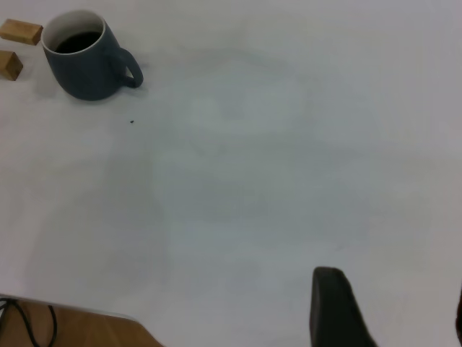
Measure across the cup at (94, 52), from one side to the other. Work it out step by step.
True size ≈ 9.8 cm
Opposite edges: (56, 77), (116, 39)
Size in pixels = √((116 - 56)² + (77 - 39)²) = 71 px
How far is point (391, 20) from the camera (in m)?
0.68
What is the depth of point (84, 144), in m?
0.58
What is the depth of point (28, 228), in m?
0.52
